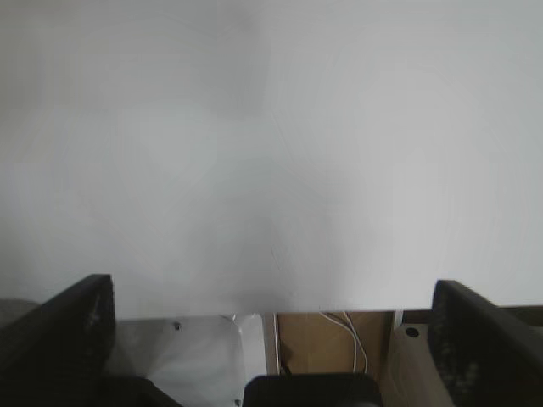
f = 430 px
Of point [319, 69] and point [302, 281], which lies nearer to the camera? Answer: Point [319, 69]
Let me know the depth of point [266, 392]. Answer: 0.317m
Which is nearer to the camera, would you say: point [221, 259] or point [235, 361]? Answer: Point [221, 259]
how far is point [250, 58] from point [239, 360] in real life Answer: 0.453m
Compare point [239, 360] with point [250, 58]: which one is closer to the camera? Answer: Point [250, 58]
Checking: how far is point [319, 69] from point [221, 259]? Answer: 0.143m
